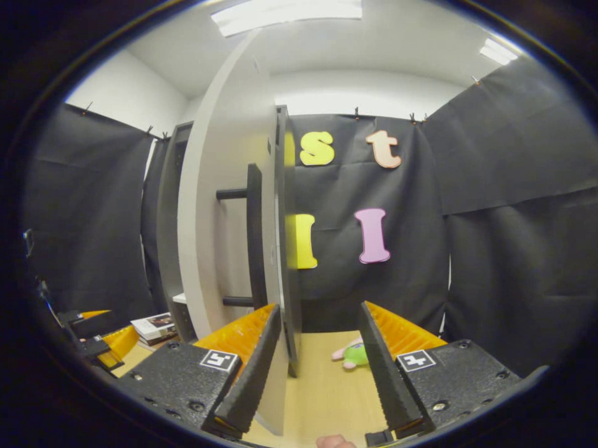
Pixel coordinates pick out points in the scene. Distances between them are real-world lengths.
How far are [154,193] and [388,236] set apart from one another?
5.068 feet

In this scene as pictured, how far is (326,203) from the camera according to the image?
1.08 metres

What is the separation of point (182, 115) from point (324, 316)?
239.3cm

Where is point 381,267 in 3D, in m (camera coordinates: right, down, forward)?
(0.448, 0.273, 1.002)

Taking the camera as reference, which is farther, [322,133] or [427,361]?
[322,133]

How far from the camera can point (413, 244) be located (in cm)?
98.6

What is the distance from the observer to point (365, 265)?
1.01 meters

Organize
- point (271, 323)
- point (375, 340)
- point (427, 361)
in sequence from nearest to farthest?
point (427, 361), point (375, 340), point (271, 323)

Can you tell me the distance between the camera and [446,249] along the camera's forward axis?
0.94 meters

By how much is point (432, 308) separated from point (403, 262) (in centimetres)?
41.7

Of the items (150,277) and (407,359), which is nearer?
(407,359)

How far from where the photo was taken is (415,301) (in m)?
0.95

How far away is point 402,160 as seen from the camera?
1055mm

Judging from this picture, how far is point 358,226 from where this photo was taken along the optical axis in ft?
3.44

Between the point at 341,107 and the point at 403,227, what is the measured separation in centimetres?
101.1

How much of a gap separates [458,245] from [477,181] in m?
0.43

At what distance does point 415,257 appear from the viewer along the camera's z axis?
0.98 metres

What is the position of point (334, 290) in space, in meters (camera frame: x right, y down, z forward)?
(0.189, 0.412, 1.015)

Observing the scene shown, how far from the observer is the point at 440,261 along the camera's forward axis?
940 mm

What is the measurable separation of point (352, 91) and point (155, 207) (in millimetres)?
1685

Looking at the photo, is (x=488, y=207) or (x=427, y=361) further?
(x=488, y=207)

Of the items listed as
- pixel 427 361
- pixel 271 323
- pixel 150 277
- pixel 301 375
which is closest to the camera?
pixel 427 361

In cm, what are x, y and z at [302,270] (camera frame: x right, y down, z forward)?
(1.6, 28.5, 104.3)
